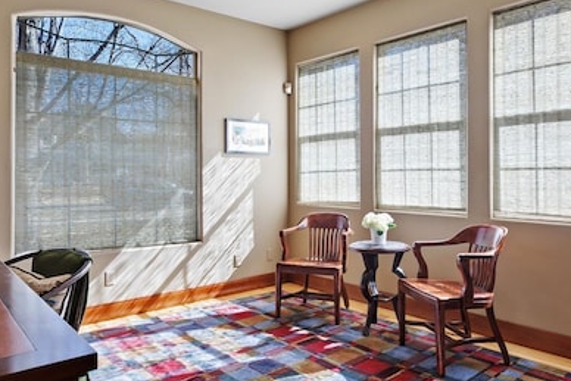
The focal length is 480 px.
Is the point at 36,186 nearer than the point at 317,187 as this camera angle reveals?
Yes

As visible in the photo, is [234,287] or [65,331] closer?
[65,331]

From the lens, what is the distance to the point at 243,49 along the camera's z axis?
16.4 ft

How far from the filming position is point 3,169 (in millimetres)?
3626

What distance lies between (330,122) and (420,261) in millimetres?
2030

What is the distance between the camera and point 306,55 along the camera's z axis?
5156 millimetres

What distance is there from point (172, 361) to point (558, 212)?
279cm

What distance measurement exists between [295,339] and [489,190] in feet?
6.02

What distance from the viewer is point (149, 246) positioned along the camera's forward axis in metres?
4.42

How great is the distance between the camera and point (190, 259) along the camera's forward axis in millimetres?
4650

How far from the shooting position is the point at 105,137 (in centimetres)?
416

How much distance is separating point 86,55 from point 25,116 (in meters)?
0.72

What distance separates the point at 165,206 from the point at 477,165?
9.16 feet

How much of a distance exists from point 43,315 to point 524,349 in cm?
316

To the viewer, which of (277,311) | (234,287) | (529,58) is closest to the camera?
(529,58)

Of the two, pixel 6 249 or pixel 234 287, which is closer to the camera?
pixel 6 249

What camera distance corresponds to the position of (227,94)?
16.1 ft

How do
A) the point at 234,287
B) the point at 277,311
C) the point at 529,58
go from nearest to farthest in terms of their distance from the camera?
the point at 529,58 → the point at 277,311 → the point at 234,287

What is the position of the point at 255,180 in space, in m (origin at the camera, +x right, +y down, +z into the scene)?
(-0.32, -0.12, 5.14)

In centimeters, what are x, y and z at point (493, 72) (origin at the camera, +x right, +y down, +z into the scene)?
(159, -90, 355)

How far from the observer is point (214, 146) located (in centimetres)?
480

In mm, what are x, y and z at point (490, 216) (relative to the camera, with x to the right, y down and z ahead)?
(1555, 197, 3557)

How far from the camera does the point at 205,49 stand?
4.71 metres
